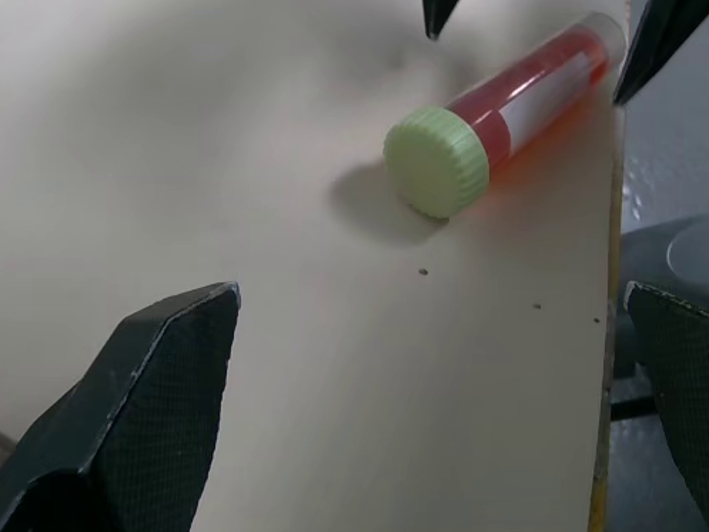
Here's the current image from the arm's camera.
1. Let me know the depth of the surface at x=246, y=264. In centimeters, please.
16.4 centimeters.
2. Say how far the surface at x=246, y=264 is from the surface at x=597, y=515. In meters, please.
0.117 meters.
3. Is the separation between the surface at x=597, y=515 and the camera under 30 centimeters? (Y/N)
Y.
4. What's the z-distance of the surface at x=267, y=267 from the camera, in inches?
6.5 inches.
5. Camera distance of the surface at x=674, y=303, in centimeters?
8.5 centimeters.
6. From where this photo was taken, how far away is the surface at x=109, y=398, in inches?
2.5 inches.
